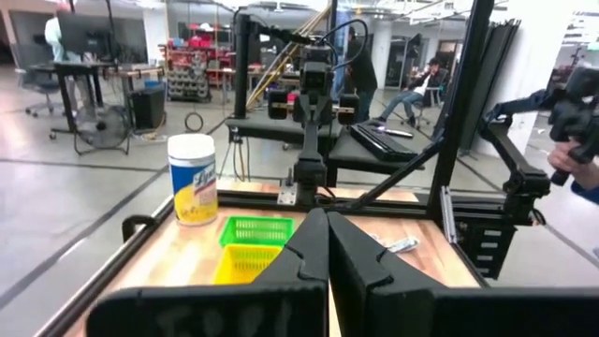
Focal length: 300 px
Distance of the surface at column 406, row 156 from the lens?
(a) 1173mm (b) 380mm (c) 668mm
a
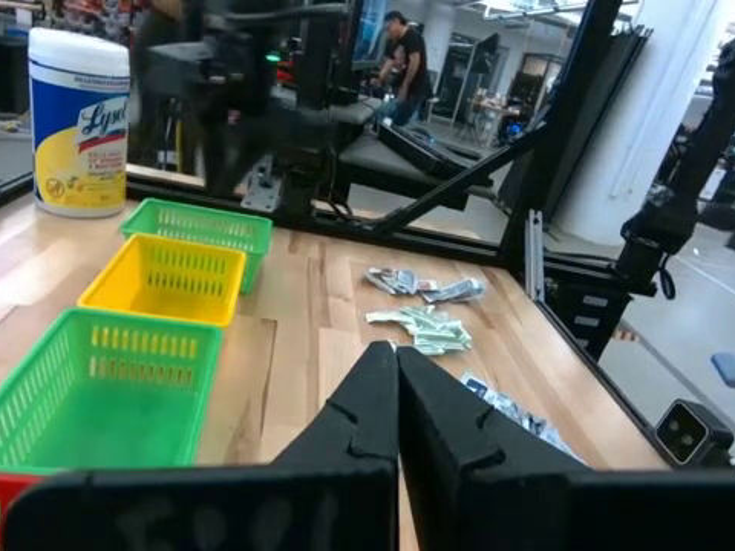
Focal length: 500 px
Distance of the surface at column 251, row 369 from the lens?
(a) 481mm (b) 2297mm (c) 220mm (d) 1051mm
a
